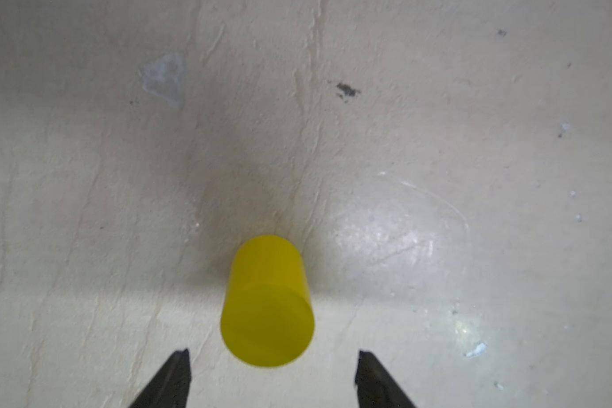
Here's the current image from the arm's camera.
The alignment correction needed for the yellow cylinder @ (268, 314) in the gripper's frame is 1 mm left and 10 mm up.
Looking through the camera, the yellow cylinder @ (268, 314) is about 91 mm away.
